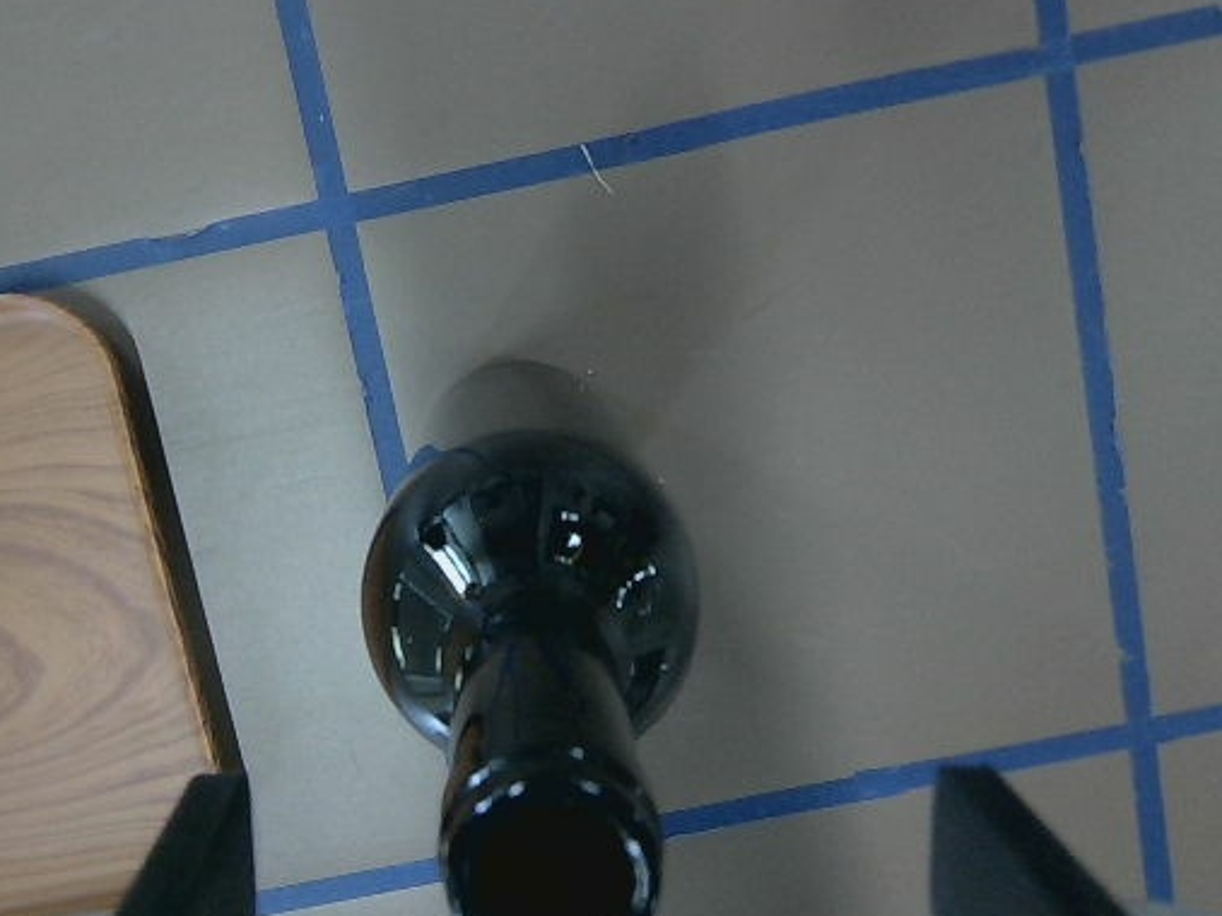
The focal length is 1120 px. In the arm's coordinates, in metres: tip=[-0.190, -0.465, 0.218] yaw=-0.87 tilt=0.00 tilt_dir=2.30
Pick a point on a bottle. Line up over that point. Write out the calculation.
Bottle: at (526, 574)
Going straight down, the gripper lands at: (584, 798)
Error right in the picture ~ -0.007 m
Error up in the picture ~ 0.018 m
Picture right, in the arm's axes = (cos(yaw), sin(yaw)) = (cos(-0.87), sin(-0.87)) = (0.645, -0.764)
Picture up, in the arm's axes = (-sin(yaw), cos(yaw)) = (0.764, 0.645)
Move = error right * picture right + error up * picture up = -0.007 * (0.645, -0.764) + 0.018 * (0.764, 0.645) = (0.009, 0.017) m
Goal = tip + move = (-0.190, -0.465) + (0.009, 0.017) = (-0.181, -0.448) m
Length of the move = sqrt(0.009**2 + 0.017**2) = 0.019 m
Lined up before moving (within 0.02 m)? 0.019 < 0.02, so yes
